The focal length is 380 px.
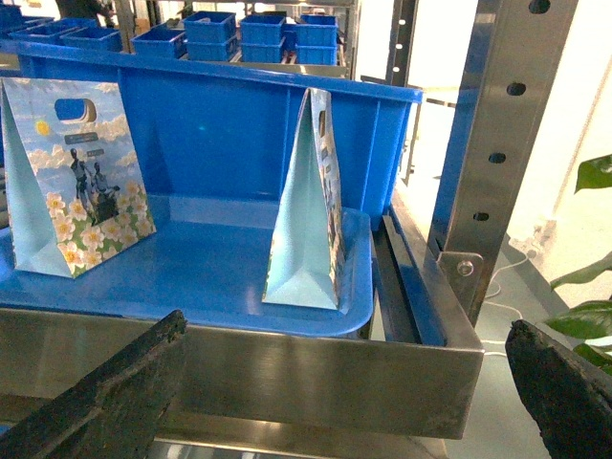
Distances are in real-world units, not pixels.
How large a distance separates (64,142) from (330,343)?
10.91 inches

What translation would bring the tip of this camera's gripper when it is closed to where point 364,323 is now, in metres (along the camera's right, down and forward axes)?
(0.024, 0.034, 0.145)

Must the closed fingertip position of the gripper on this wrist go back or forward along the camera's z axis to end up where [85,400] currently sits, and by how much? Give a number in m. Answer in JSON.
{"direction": "back", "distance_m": 0.034}

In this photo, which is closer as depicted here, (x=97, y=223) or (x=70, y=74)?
(x=97, y=223)

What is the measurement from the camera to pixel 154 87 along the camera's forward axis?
16.59 inches

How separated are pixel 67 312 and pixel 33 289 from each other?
4.20 inches

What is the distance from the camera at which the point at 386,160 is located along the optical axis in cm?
44.6

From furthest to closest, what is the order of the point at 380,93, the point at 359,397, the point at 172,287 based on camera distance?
the point at 380,93, the point at 172,287, the point at 359,397

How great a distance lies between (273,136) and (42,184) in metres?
0.231

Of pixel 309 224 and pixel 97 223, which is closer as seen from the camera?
pixel 309 224

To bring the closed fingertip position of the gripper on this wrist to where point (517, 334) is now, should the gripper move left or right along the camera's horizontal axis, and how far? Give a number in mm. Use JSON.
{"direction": "right", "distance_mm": 42}

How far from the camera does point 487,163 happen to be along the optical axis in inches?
11.60

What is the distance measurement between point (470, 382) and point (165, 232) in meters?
0.347

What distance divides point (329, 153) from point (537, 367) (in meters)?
0.238

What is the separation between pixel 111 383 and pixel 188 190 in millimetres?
421

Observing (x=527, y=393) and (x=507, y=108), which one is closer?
(x=527, y=393)

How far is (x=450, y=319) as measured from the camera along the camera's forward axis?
9.86 inches

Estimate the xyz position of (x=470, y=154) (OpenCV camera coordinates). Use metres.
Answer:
(0.121, -0.063, 0.293)

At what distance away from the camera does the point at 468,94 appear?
291mm

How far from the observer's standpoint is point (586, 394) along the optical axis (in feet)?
0.239

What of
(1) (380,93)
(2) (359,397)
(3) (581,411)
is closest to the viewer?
(3) (581,411)

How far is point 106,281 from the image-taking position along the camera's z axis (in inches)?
12.87

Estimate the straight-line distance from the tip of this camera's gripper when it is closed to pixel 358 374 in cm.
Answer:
13.1

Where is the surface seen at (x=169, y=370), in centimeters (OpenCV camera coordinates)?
(-3.3, 3.1, 8.8)

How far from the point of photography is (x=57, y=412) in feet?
0.212

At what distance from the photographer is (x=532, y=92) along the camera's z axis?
0.882 ft

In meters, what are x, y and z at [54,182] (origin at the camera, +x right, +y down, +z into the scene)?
(-0.207, -0.043, 0.302)
